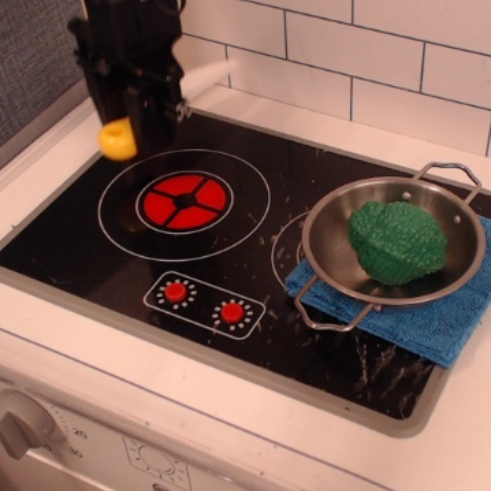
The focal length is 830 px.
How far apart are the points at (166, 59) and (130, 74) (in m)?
0.036
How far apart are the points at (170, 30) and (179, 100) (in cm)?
4.9
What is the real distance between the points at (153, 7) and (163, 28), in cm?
1.5
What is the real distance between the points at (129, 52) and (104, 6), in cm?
3.0
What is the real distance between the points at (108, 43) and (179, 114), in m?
0.058
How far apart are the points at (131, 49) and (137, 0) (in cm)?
2.8
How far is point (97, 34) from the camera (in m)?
0.486
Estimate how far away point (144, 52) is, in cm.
48.7
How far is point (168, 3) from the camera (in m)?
0.488
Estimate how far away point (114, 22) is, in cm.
46.7
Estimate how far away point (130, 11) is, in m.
0.470
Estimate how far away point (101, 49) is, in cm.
49.1
